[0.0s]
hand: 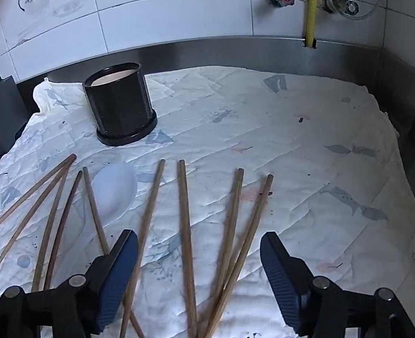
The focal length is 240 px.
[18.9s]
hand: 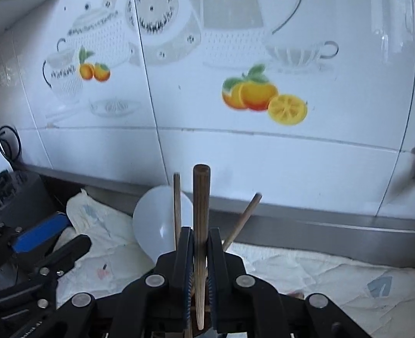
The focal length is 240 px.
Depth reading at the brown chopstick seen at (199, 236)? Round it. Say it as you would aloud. Eleven centimetres.
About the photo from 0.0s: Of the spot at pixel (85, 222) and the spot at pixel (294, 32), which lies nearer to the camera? The spot at pixel (85, 222).
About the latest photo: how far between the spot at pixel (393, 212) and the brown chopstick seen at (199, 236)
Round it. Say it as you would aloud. Thirty-three centimetres.
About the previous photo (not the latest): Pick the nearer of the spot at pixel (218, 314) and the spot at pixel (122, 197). The spot at pixel (218, 314).
